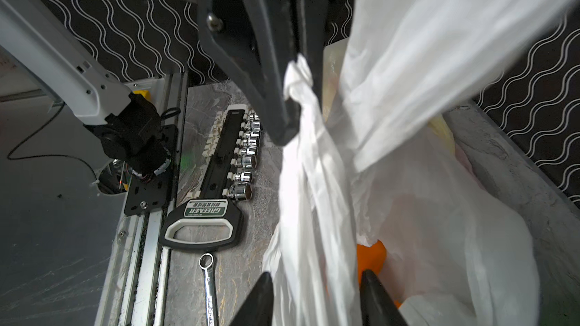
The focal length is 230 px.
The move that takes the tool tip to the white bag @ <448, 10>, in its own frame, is 3 centimeters right, 9 centimeters up and 1 centimeter back.
